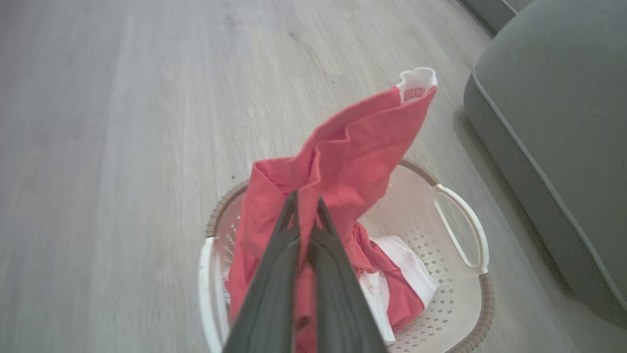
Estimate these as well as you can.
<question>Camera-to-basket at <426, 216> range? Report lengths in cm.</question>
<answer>33.5 cm</answer>
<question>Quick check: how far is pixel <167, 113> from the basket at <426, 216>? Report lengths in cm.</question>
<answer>50.7 cm</answer>
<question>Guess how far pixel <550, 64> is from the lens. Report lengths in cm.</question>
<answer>37.8 cm</answer>
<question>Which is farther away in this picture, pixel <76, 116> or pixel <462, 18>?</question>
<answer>pixel <462, 18></answer>
